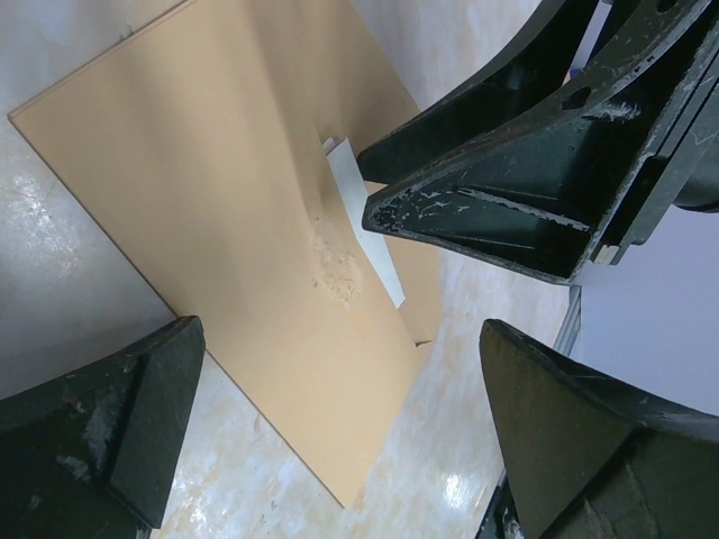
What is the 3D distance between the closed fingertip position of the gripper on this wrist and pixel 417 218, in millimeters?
57

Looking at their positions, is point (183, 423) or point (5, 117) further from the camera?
point (183, 423)

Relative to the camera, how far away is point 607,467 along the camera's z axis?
0.078 meters

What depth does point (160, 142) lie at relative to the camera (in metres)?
0.136

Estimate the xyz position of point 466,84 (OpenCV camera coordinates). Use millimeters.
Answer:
(44, -76, 202)

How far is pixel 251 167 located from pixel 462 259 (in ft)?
0.687

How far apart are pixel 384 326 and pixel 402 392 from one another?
0.050 m

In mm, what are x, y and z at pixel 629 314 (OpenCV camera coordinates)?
(412, 70, 756)

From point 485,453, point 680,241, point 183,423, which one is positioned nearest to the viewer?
point 183,423

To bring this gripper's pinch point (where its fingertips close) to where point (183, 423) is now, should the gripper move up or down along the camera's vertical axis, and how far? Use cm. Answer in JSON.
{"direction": "down", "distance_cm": 2.3}

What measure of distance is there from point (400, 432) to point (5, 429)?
0.249 metres

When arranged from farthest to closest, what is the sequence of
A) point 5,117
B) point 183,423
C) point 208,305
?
point 208,305 → point 183,423 → point 5,117

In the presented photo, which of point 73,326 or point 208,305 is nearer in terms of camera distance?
point 73,326

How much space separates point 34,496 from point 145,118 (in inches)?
3.93

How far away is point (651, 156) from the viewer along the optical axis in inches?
6.05

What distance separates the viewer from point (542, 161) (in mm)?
168

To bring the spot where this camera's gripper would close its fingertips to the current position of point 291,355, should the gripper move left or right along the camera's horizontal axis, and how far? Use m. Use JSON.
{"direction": "left", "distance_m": 0.021}

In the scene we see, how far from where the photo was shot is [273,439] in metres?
0.191

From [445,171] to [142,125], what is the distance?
97 mm

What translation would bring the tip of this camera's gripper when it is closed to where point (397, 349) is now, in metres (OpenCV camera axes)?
(0.028, 0.025, 0.124)

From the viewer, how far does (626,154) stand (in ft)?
0.517

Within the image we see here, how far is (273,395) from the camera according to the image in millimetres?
188

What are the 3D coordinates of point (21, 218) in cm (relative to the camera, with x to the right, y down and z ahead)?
(-7.8, -1.2, 10.8)

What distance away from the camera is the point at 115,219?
0.418ft

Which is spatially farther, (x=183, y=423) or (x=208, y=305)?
(x=208, y=305)

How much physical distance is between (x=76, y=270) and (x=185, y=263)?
0.033 metres

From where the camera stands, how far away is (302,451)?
20.8 centimetres
